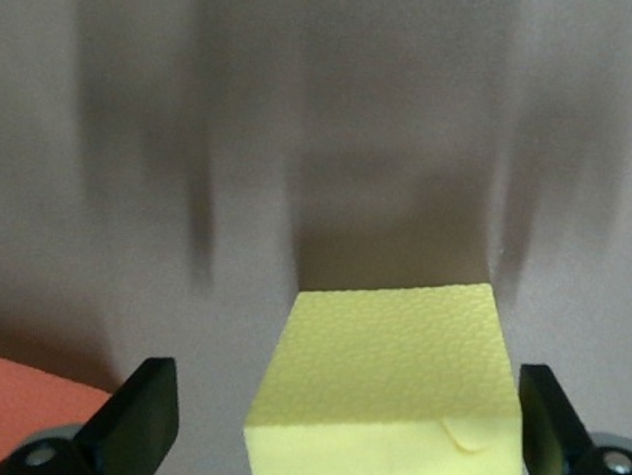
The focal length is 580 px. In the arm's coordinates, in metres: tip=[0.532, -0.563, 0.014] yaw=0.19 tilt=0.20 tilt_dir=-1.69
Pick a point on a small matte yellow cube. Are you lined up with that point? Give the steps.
Small matte yellow cube: at (389, 409)
Going straight down, the gripper lands at: (349, 393)
Offset right in the image ≈ 0.013 m
Offset up in the image ≈ 0.021 m, after correcting for the viewing angle (in raw pixels, the point is below the landing spot)
Image right, in the arm's axes = (cos(yaw), sin(yaw)) = (cos(0.19), sin(0.19)) = (0.982, 0.189)
Image up, in the arm's axes = (-sin(yaw), cos(yaw)) = (-0.189, 0.982)
Move = offset right × image right + offset up × image up = 0.013 × (0.982, 0.189) + 0.021 × (-0.189, 0.982) = (0.009, 0.023) m
New position = tip + move = (0.532, -0.563) + (0.009, 0.023) = (0.541, -0.540) m
Length of the move = √(0.009² + 0.023²) = 0.025 m
Lined up (within 0.02 m)? 0.025 ≥ 0.02, so no
